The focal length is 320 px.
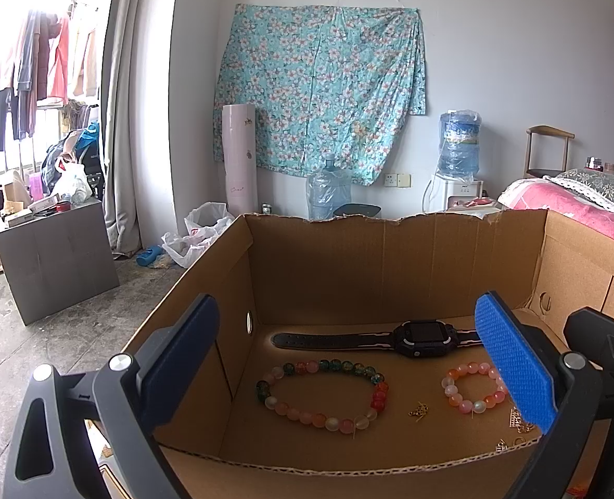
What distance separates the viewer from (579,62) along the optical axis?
1.57m

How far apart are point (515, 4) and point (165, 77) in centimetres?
268.3

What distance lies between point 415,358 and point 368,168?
7.263ft

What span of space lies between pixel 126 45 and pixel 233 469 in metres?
2.22

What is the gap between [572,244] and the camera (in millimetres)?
248

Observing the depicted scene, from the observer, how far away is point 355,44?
6.592 ft

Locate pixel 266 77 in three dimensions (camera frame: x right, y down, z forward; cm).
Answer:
(-34.5, -131.2, 220.0)

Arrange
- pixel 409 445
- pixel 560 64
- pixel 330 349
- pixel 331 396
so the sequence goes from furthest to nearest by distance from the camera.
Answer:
pixel 560 64 > pixel 330 349 > pixel 331 396 > pixel 409 445

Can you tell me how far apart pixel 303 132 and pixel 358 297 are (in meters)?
2.21

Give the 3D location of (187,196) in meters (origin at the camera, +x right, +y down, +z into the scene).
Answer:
(-0.840, -0.346, 2.088)

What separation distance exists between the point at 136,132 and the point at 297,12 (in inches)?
59.06

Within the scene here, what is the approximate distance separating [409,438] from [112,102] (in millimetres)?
2106

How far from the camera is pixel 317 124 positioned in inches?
90.45

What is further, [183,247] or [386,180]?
[386,180]

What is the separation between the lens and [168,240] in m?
1.97

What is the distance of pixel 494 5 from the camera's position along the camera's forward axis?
63.87 inches

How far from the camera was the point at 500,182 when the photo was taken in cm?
216.0

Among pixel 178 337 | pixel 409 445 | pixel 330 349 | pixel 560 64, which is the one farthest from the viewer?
pixel 560 64

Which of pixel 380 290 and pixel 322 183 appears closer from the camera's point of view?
pixel 380 290

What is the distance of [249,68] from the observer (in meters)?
2.19

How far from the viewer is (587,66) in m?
1.55

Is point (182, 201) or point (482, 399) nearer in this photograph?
point (482, 399)

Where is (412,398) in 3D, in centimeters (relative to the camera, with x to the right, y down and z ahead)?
(8.7, 13.3, 24.6)
